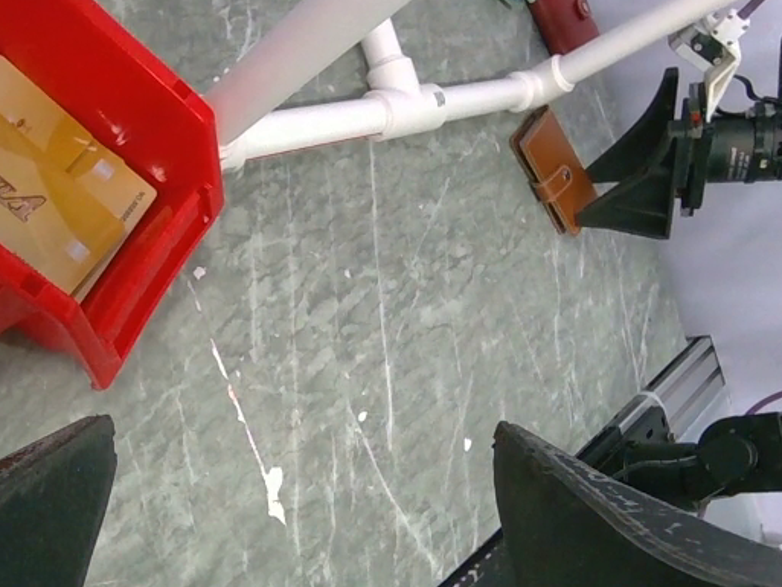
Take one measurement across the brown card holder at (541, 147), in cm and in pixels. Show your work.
Actual size ≈ 9.7 cm
Edges: (527, 119), (577, 212)
Size in the image = √((577 − 527)² + (212 − 119)²) = 106 px
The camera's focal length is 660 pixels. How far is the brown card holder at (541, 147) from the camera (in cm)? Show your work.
Distance from the camera = focal length × actual size / size in the image = 660 × 9.7 / 106 = 60.4 cm
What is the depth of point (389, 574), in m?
0.430
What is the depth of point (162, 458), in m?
0.342
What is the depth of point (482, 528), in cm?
49.5
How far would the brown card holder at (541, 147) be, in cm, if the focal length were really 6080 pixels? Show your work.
Distance from the camera = focal length × actual size / size in the image = 6080 × 9.7 / 106 = 556.4 cm
